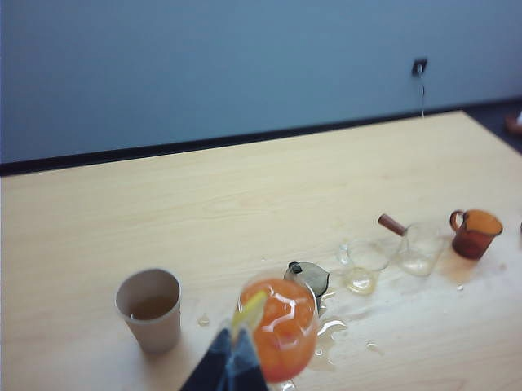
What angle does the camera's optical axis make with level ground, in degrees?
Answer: 41°
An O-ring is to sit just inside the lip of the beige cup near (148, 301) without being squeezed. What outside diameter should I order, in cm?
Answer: 6.9 centimetres
